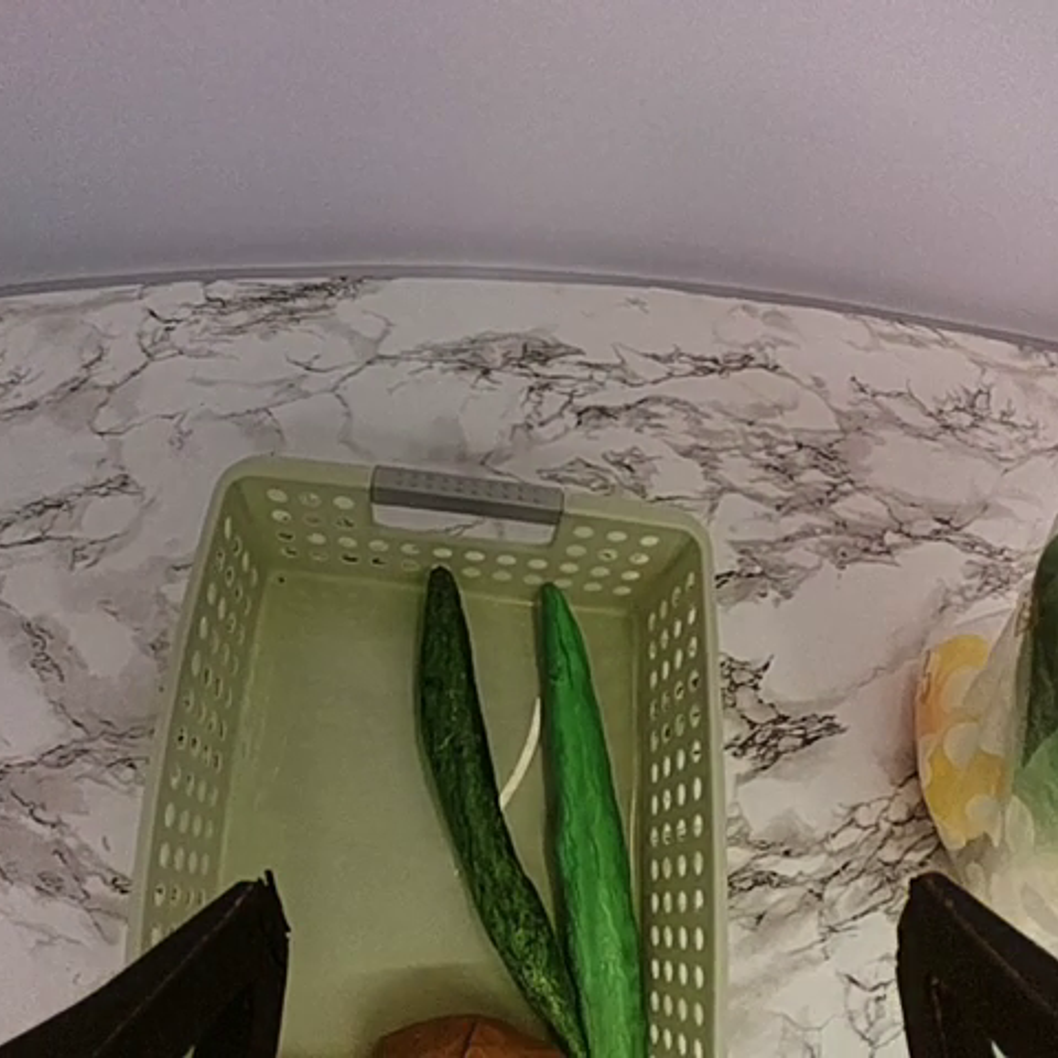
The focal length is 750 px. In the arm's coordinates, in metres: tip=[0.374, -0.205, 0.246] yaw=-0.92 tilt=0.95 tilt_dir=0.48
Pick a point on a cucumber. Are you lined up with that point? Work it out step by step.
Cucumber: pixel (512, 913)
Spot straight below the gripper: (470, 920)
Gap right in the image ≈ 0.015 m
Gap up in the image ≈ 0.003 m
Image right, in the arm's axes = (cos(yaw), sin(yaw)) = (cos(-0.92), sin(-0.92)) = (0.606, -0.796)
Image up, in the arm's axes = (-sin(yaw), cos(yaw)) = (0.796, 0.606)
Move = gap right × image right + gap up × image up = 0.015 × (0.606, -0.796) + 0.003 × (0.796, 0.606) = (0.011, -0.010) m
New position = tip + move = (0.374, -0.205) + (0.011, -0.010) = (0.385, -0.215) m
Length of the move = √(0.011² + (-0.010)²) = 0.015 m
Lined up (within 0.02 m)? 0.015 < 0.02, so yes
